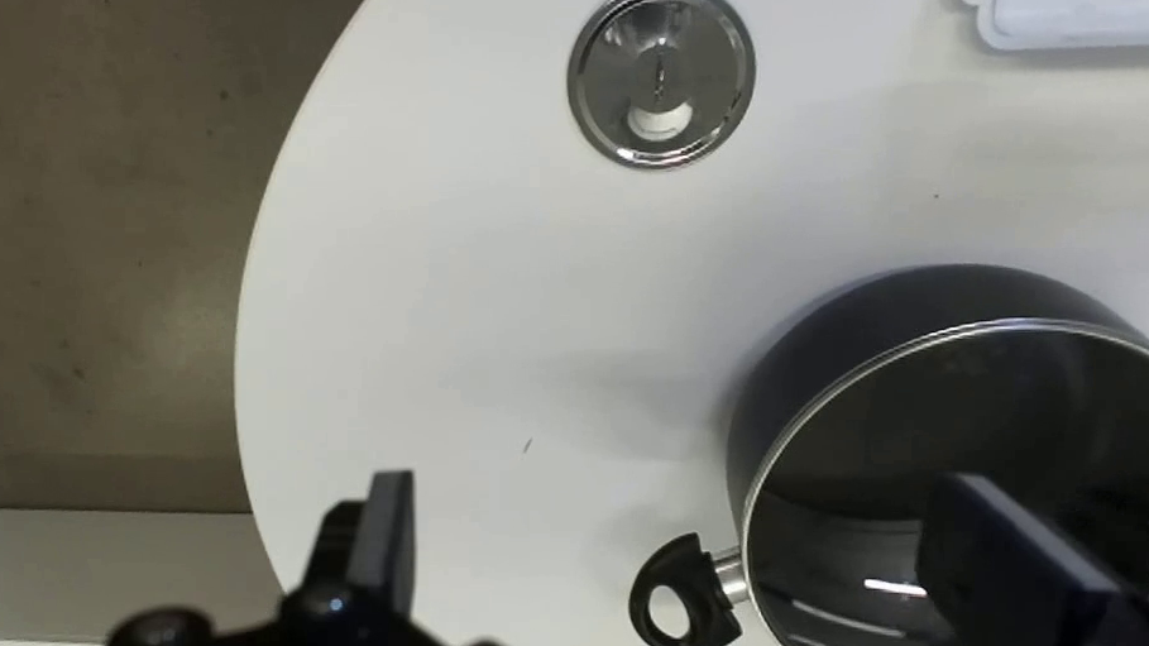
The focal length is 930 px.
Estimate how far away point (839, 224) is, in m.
0.539
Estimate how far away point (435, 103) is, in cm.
53.3
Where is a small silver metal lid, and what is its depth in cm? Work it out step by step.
Pixel: (660, 66)
Edge pixels: (569, 74), (753, 74)
Apparent size = 753 − 569 = 184 px
Physical size ≈ 10.0 cm
Distance = focal length × physical size ÷ apparent size = 930 × 10.0 ÷ 184 = 50.5 cm
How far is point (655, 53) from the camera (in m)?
0.505
